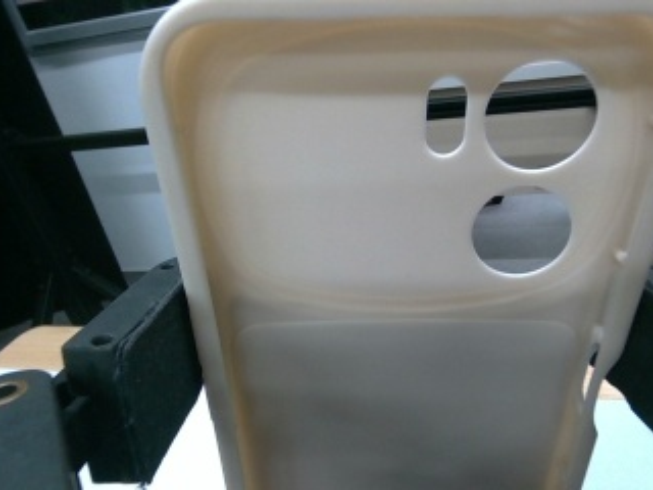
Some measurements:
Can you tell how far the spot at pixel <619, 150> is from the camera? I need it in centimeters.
6.4 centimeters
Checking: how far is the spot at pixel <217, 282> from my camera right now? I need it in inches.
3.1 inches
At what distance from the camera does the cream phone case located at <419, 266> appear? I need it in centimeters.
7.4 centimeters
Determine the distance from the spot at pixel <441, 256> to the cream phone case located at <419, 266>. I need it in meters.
0.004 meters
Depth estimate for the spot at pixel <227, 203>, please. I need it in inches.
2.9 inches
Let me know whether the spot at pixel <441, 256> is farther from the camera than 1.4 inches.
yes
